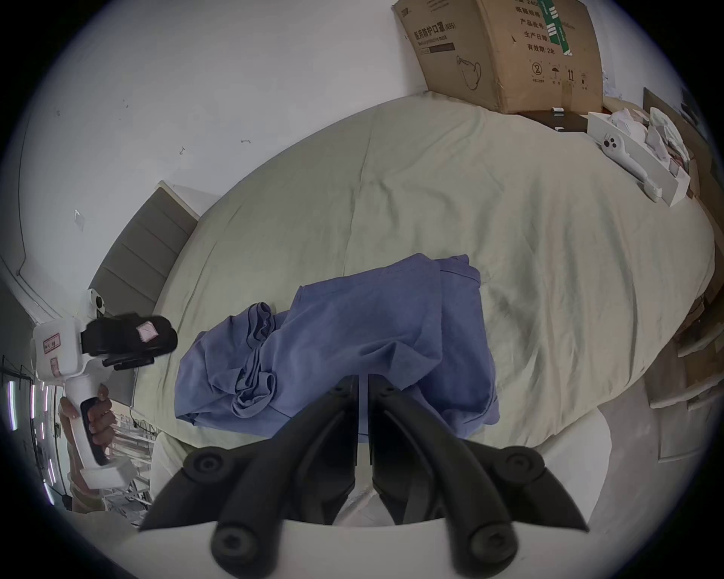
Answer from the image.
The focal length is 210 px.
Q: Please verify whether the lens is less than 400 mm from the point at <241, 131>. Format: JSON
A: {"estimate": false}
Q: I'd like to know the distance between the point at <457, 275> and the point at <502, 434>. I need it in millimetres. Format: JSON
A: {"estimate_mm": 140}
Q: Would the point at <502, 434> be more than 200 mm from the camera in this shot? Format: JSON
A: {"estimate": false}
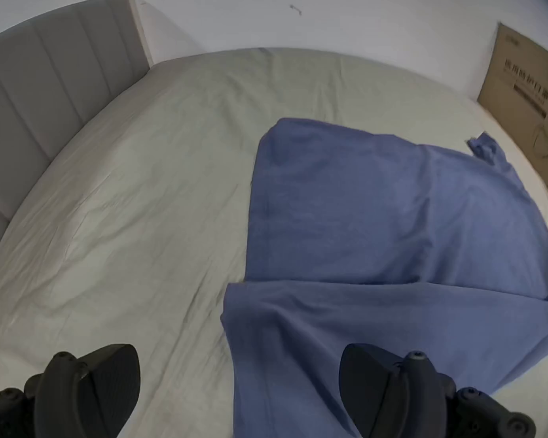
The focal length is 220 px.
Q: Please verify whether the lens is less than 500 mm from the point at <304, 197>. Format: JSON
A: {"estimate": true}
Q: I'd like to know the distance between the point at <239, 364> and the point at <416, 340>. I need it in millimetres. Format: JSON
A: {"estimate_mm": 149}
Q: Would the point at <164, 172> be more than 340 mm from the camera in this shot? Format: JSON
A: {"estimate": false}
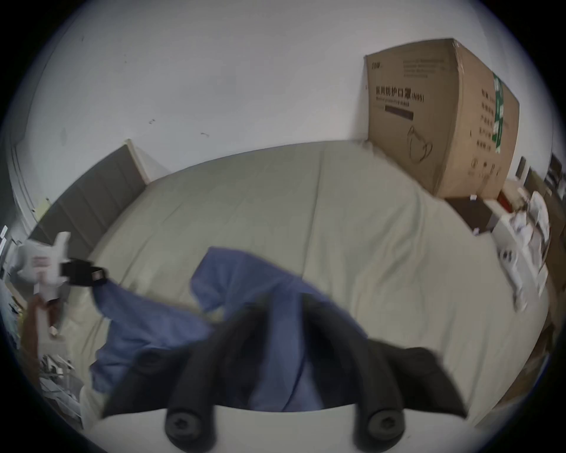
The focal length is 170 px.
Q: Please verify whether the lens is less than 800 mm from the point at <187, 201>. Format: JSON
A: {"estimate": true}
Q: I'd like to know the distance between the point at <416, 275> and the point at <149, 185>. I need it in millimetres. Format: JSON
A: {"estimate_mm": 1381}
Q: Would the point at <353, 152> be more than 1400 mm from the camera in this shot? Format: JSON
A: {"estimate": false}
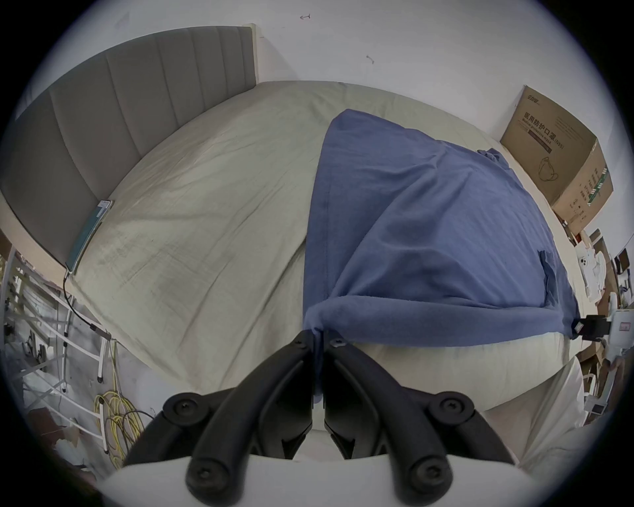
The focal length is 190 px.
Q: Please verify whether the lens is less than 100 mm from the point at <281, 383>. Format: JSON
A: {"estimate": true}
Q: I'd like to know the distance between the point at <194, 197> and the point at <448, 331>. I need it in millimetres. Format: JSON
A: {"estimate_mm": 316}
Q: Would the point at <448, 331> be more than 280 mm from the camera in this shot? Format: JSON
A: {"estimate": false}
